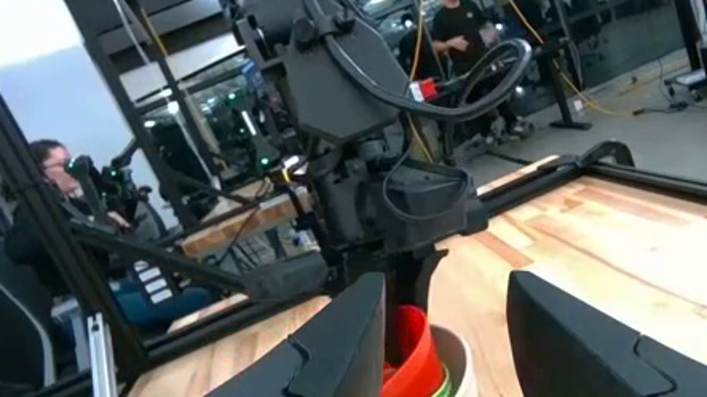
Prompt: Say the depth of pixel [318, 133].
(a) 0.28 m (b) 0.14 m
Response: (a)

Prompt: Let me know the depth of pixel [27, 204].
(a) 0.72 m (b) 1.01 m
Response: (a)

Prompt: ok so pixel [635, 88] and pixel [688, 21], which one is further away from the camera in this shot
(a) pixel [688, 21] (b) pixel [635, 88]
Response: (b)

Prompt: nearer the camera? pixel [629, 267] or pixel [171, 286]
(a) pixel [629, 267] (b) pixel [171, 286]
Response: (a)

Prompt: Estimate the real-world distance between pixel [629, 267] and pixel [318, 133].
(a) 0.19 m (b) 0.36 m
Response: (b)

